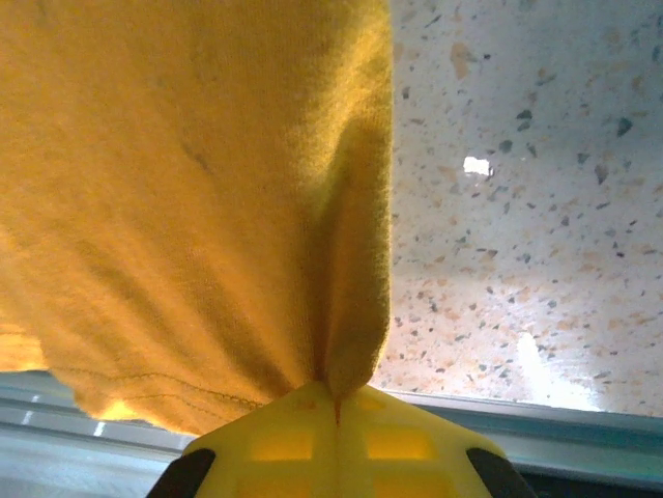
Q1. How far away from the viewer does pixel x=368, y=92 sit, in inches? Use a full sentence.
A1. From where the picture was taken, pixel x=368, y=92 is about 3.0 in away.

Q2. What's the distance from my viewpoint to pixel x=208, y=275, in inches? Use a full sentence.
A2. The camera is separated from pixel x=208, y=275 by 4.2 in.

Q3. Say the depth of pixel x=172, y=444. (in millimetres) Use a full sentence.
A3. The distance from the camera to pixel x=172, y=444 is 212 mm.

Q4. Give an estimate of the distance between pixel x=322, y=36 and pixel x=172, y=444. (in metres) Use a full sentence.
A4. Going straight from pixel x=322, y=36 to pixel x=172, y=444 covers 0.215 m.

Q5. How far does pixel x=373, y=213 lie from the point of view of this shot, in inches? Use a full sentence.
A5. In camera coordinates, pixel x=373, y=213 has a depth of 3.4 in.

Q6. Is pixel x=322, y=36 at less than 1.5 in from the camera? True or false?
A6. false

